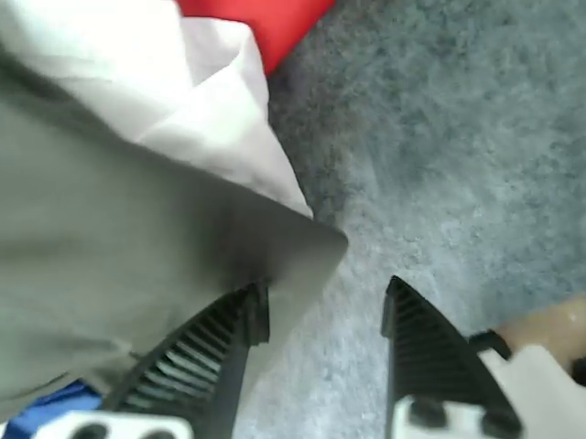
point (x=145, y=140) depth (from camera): 4 inches
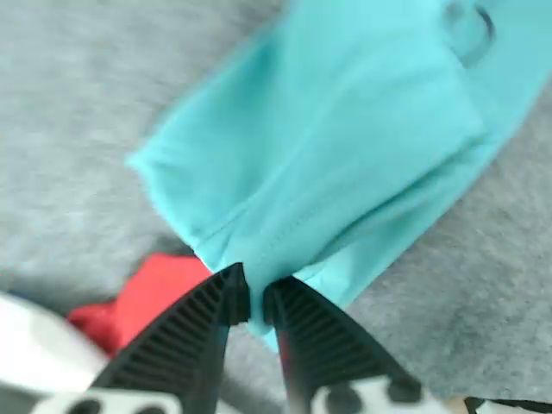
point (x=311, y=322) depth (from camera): 4 inches
